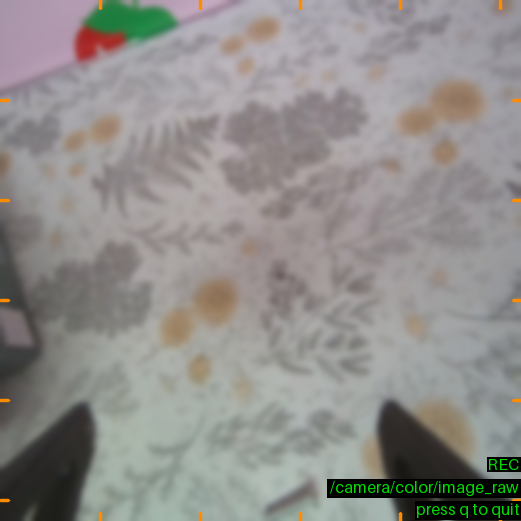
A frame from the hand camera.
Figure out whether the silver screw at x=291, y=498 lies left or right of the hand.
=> right
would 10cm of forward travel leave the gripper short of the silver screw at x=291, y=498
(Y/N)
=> N
